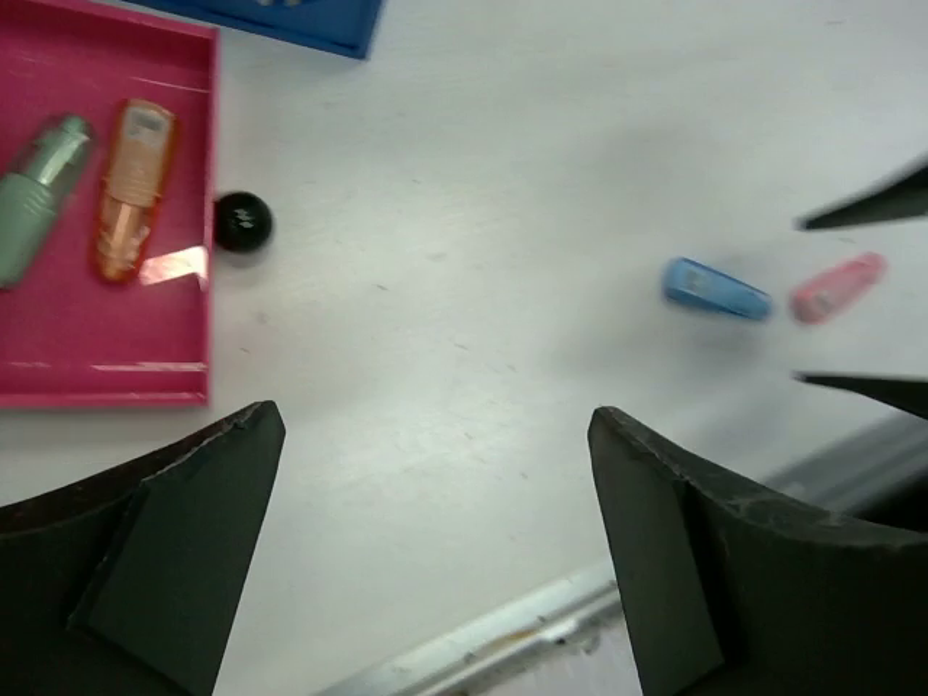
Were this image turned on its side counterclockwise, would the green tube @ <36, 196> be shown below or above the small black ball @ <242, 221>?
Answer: below
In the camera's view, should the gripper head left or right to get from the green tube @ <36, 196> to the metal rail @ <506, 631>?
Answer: right
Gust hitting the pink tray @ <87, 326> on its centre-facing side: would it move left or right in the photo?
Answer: left
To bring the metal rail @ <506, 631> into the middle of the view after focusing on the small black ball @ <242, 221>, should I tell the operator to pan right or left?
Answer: right
